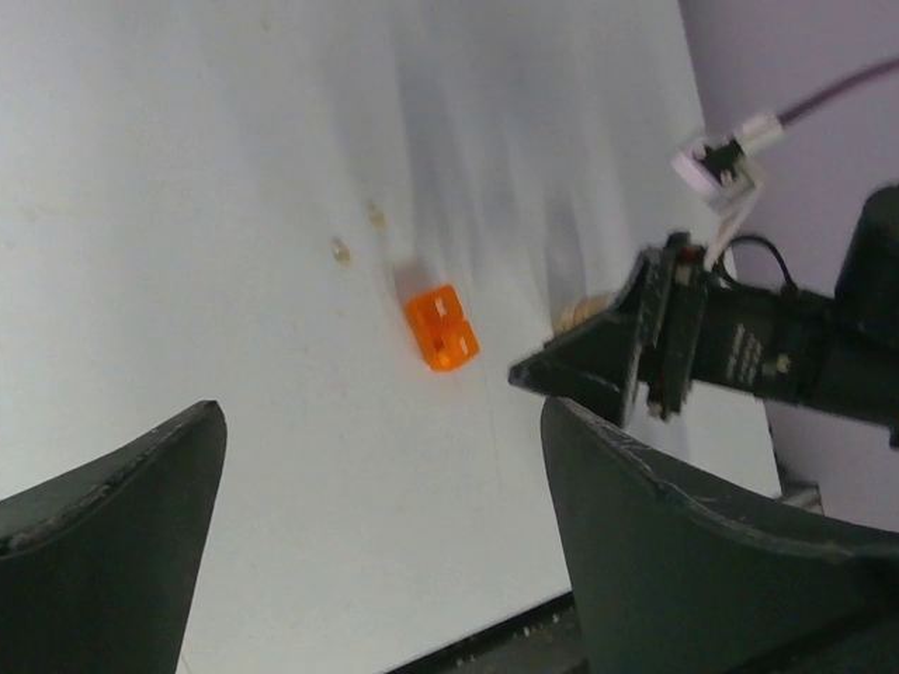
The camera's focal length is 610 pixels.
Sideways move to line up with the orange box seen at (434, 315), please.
right: 3.6 cm
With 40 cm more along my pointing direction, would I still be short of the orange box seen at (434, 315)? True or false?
false
